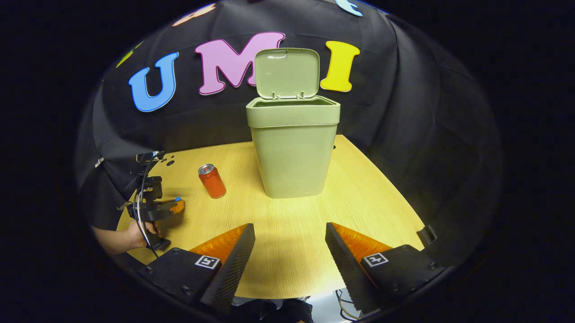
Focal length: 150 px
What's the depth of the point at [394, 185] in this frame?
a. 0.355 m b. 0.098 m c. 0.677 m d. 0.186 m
c. 0.677 m
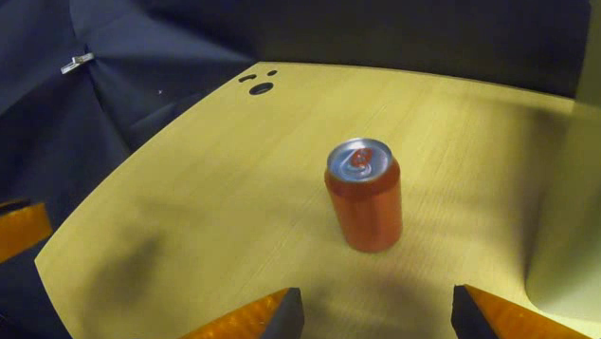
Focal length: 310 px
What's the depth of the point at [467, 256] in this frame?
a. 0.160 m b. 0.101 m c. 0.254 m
c. 0.254 m
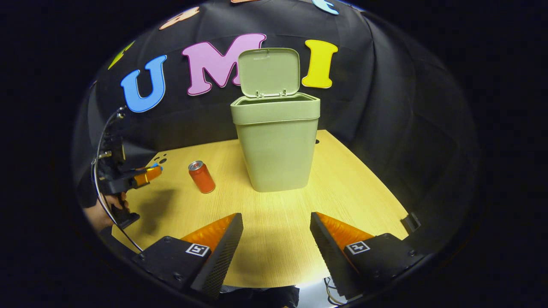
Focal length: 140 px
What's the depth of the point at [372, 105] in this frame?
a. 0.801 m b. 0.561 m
b. 0.561 m
